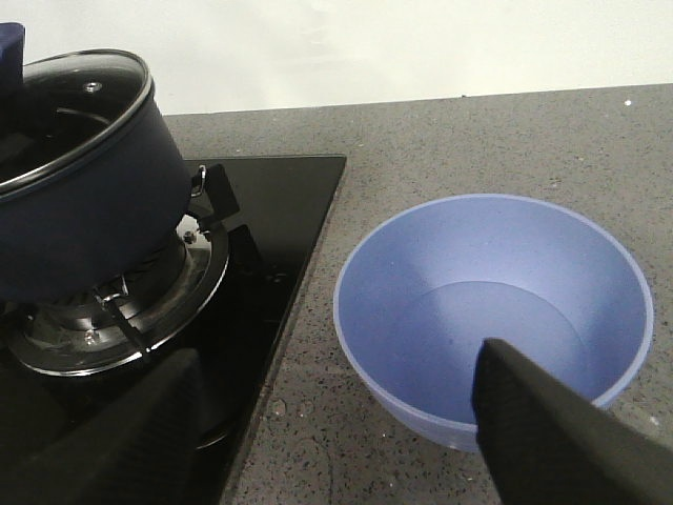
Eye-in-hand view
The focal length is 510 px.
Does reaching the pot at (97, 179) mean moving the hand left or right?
From what I can see, left.

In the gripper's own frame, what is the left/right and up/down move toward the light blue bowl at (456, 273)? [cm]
The gripper should go 7.7 cm to the right and 6.3 cm down.

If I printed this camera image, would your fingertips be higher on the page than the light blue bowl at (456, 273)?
No.

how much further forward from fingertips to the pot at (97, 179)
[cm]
About 18.0 cm, forward only.

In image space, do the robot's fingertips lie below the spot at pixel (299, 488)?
No.

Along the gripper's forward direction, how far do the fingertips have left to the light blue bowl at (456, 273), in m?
It's 0.201 m.

